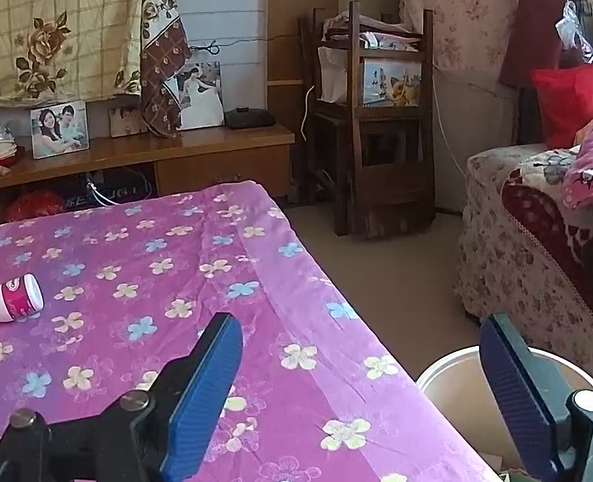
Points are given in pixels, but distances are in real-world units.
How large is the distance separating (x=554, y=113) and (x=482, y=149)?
70.2 centimetres

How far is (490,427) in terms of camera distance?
1.790 feet

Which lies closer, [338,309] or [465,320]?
[338,309]

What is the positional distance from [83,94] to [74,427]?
1.702 m

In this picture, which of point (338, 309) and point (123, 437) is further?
point (338, 309)

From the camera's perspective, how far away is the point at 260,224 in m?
0.696

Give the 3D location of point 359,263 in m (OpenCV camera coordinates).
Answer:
(0.224, 0.080, 1.453)

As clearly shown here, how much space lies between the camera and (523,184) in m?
0.749

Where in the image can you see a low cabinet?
[159, 163]

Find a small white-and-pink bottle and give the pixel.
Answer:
(7,303)

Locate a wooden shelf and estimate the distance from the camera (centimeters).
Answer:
(372, 129), 152.0 centimeters

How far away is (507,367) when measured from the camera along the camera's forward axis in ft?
0.284

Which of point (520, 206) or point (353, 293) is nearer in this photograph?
point (520, 206)

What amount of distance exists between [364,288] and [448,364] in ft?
2.673

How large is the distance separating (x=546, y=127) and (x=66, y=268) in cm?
118.2

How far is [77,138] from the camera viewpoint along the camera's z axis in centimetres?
145.2

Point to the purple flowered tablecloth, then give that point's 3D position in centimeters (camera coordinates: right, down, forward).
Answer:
(226,263), at (-10.1, 3.2, 58.3)

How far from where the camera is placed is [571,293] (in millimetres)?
670

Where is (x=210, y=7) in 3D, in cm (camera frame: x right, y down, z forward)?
(-40.7, -99.3, 153.9)

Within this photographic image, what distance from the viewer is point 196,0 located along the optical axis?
150.8 cm

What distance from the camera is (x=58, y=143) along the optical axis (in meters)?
1.414
